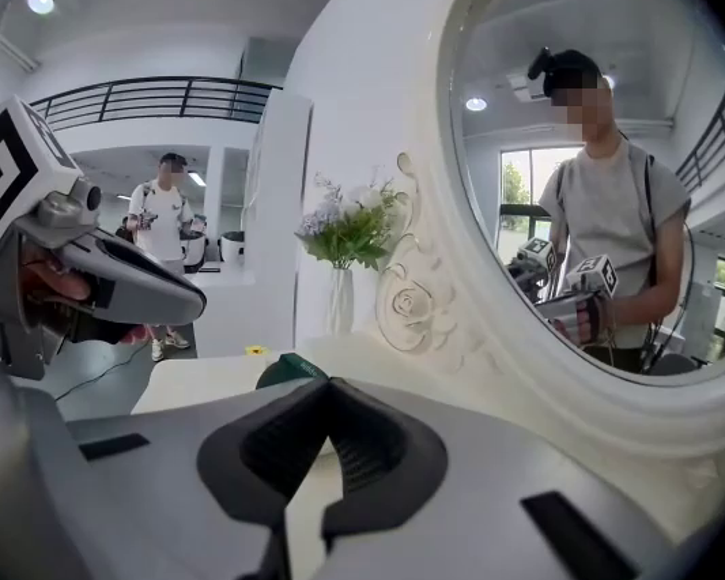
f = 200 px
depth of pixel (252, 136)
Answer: ~2182 mm
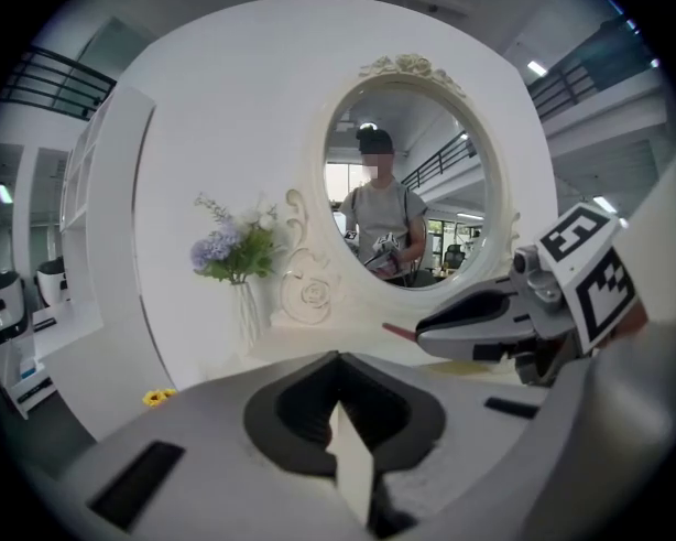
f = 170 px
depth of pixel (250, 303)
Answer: ~335 mm
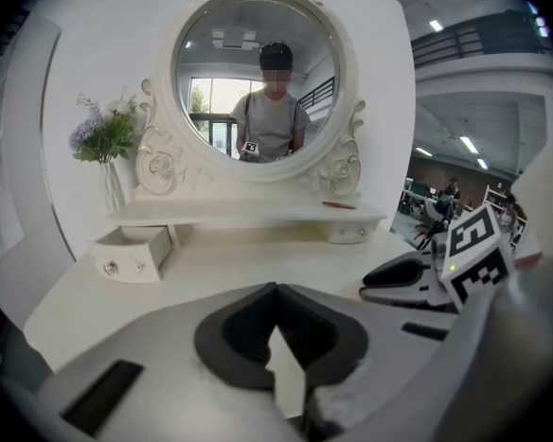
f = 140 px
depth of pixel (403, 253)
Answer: ~334 mm
